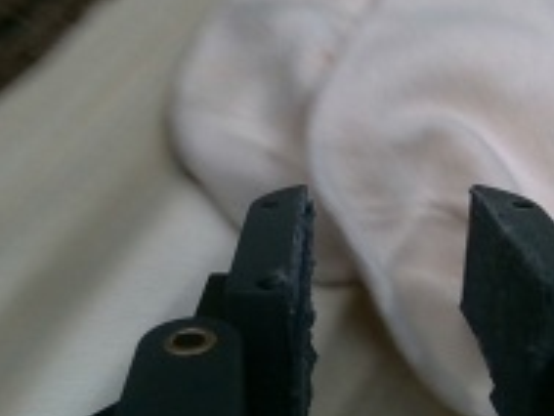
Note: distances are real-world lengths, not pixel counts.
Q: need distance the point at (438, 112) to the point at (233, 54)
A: 1.9 inches.
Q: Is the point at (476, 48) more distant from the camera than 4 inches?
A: Yes.
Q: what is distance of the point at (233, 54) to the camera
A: 5.6 inches.
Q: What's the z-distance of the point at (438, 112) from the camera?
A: 4.8 inches.
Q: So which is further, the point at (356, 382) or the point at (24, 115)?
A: The point at (24, 115).
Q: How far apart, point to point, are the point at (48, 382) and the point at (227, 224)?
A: 1.8 inches.
